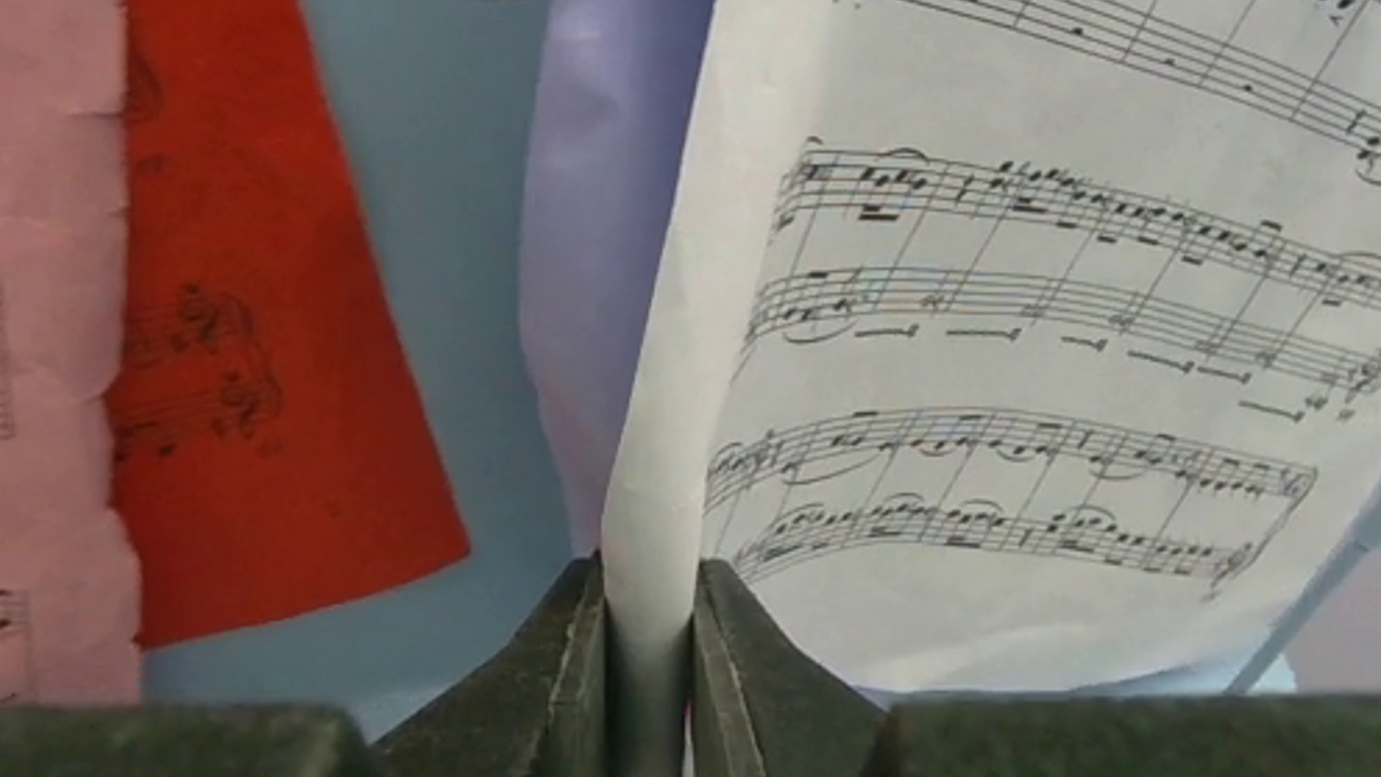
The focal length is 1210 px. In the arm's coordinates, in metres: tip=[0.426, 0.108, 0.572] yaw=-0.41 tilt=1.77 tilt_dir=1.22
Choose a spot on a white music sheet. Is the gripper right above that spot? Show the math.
White music sheet: at (1012, 407)
Going straight down, the gripper lands at: (648, 582)
Offset right in the image ~ 0.054 m
Offset up in the image ~ 0.040 m
Image right, in the arm's axes = (cos(yaw), sin(yaw)) = (cos(-0.41), sin(-0.41)) = (0.917, -0.399)
Image up, in the arm's axes = (-sin(yaw), cos(yaw)) = (0.399, 0.917)
Move = offset right * image right + offset up * image up = 0.054 * (0.917, -0.399) + 0.040 * (0.399, 0.917) = (0.065, 0.015) m
Goal = tip + move = (0.426, 0.108) + (0.065, 0.015) = (0.491, 0.123) m
Distance to move = sqrt(0.065**2 + 0.015**2) = 0.067 m
Lined up (within 0.02 m)? 0.067 >= 0.02, so no
